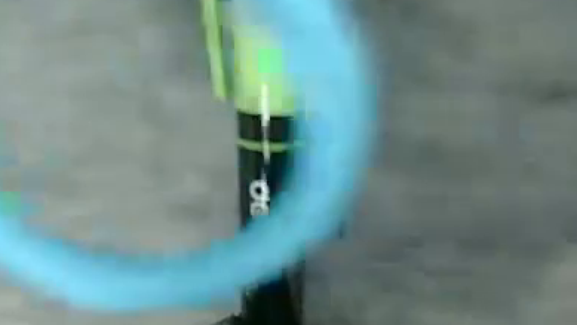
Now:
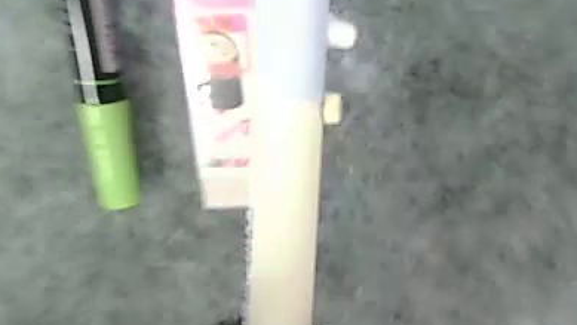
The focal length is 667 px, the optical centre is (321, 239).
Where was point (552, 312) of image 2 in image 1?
out of view
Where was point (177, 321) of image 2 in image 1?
out of view
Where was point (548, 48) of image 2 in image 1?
out of view
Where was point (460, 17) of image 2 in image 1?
out of view
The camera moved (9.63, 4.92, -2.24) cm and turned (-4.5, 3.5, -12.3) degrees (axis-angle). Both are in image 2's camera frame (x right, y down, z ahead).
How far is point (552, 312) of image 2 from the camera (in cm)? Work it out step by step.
In image 1: out of view, so can't triangulate
Depth by eye ≈ 17.5 cm
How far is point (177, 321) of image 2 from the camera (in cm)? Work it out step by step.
In image 1: out of view, so can't triangulate
Depth by eye ≈ 18.2 cm
